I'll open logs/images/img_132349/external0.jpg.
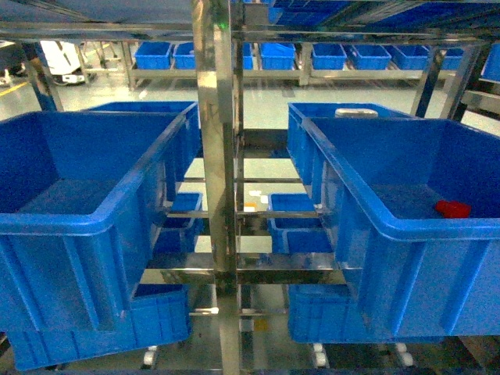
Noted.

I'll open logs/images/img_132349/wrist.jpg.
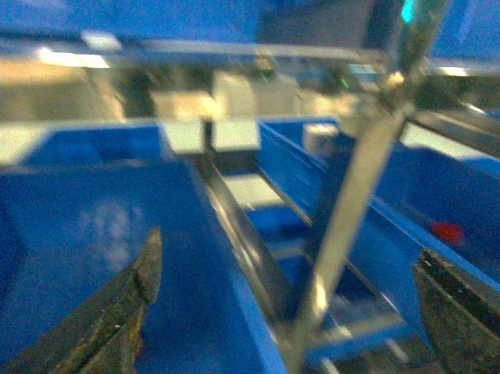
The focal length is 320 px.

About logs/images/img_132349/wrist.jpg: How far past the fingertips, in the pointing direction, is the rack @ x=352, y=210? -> 7.3 in
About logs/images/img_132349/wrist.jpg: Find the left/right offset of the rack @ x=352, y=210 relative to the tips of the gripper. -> right by 3.4 in
